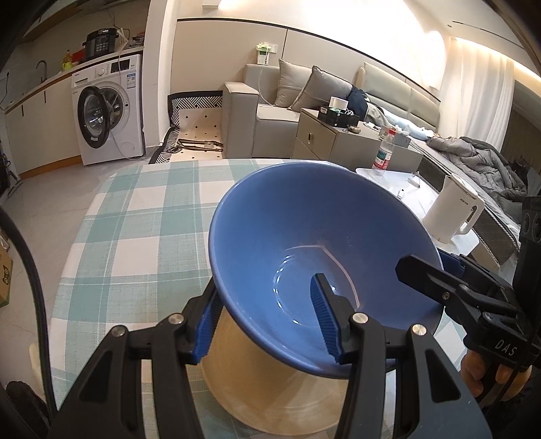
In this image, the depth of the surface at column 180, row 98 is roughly 61.3 inches.
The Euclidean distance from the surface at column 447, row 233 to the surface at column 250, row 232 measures 29.6 inches.
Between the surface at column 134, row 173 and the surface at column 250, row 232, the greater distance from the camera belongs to the surface at column 134, row 173.
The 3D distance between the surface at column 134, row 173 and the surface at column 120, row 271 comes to 11.3 inches.
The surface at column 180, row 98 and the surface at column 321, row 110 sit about 56.4 inches from each other.
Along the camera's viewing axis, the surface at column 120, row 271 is 9.3 inches out.
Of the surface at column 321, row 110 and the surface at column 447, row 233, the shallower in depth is the surface at column 447, row 233.
